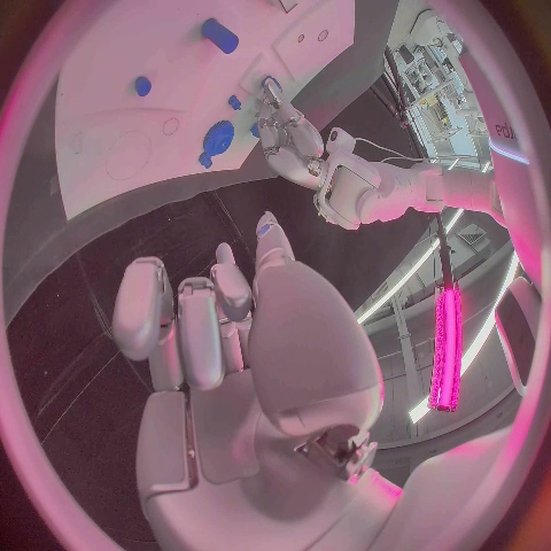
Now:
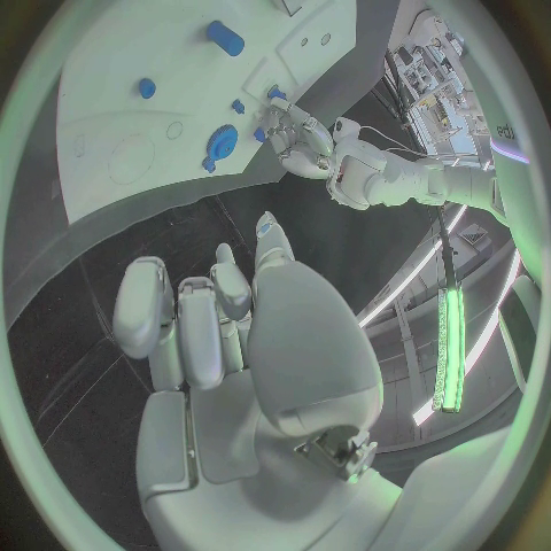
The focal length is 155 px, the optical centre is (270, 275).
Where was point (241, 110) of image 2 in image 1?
[238, 106]
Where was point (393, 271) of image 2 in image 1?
[390, 269]
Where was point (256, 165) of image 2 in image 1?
[253, 161]
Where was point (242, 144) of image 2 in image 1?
[239, 139]
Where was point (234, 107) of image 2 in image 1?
[230, 103]
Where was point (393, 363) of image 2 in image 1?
[390, 360]
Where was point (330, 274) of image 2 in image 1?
[327, 271]
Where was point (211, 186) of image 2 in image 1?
[208, 181]
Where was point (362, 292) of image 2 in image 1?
[359, 289]
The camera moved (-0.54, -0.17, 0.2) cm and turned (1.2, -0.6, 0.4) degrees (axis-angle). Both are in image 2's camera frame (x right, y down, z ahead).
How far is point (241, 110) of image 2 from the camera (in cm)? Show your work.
Match in image 1: (238, 106)
Lens distortion: too large to triangulate
Estimated depth ≈ 18.0 cm
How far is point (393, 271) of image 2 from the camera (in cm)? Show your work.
Match in image 1: (390, 269)
Lens distortion: too large to triangulate
Estimated depth ≈ 105.3 cm
